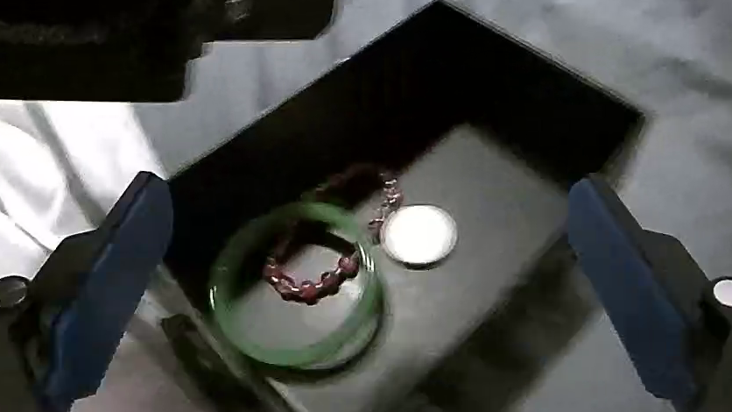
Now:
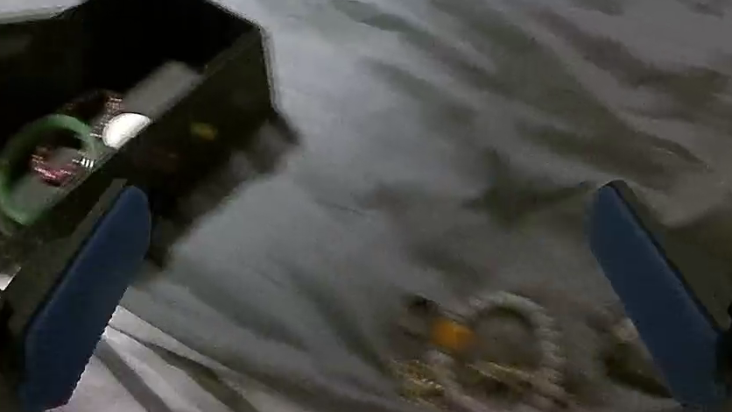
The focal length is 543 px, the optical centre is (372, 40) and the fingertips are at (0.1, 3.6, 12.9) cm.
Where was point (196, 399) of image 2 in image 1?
out of view
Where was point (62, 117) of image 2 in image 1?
[312, 206]
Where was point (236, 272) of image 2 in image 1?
out of view
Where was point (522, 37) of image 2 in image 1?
out of view
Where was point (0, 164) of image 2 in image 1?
[219, 273]
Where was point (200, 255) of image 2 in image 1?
out of view
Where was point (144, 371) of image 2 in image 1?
out of view
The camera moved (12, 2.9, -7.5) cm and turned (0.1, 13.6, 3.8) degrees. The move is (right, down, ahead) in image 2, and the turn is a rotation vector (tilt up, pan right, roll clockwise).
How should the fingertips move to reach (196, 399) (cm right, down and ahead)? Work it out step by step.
Match in image 1: out of view, so can't triangulate
Depth by eye ≈ 18.3 cm
Right of the camera ≈ -7.4 cm
Down from the camera ≈ 15.1 cm
From the fingertips = (right, down, depth) - fingertips = (-7.4, 15.1, 18.3) - (0.1, 3.6, 12.9) = (-7.5, 11.5, 5.4) cm
Between the fingers? no
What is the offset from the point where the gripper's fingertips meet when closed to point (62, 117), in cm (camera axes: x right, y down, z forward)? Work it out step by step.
Match in image 1: (312, 206)
Lens distortion: too large to triangulate
Depth by eye ≈ 29.4 cm
Right of the camera ≈ -19.2 cm
Down from the camera ≈ 4.8 cm
From the fingertips = (right, down, depth) - fingertips = (-19.2, 4.8, 29.4) - (0.1, 3.6, 12.9) = (-19.3, 1.2, 16.5) cm
Between the fingers? no
